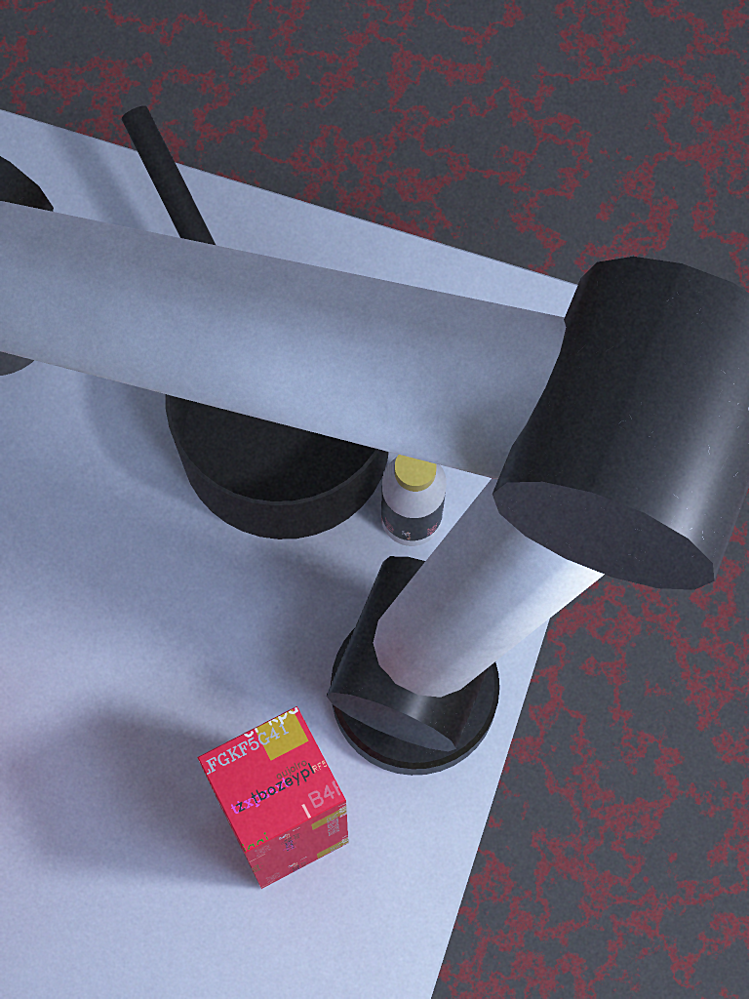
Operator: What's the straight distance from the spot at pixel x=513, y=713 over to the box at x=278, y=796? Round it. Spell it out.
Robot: twenty-eight centimetres
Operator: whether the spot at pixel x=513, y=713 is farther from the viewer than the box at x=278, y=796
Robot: yes
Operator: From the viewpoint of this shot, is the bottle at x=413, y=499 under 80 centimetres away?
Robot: no
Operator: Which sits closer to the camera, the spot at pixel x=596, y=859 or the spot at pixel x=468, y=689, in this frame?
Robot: the spot at pixel x=468, y=689
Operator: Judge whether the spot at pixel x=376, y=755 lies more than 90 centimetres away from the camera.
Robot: yes
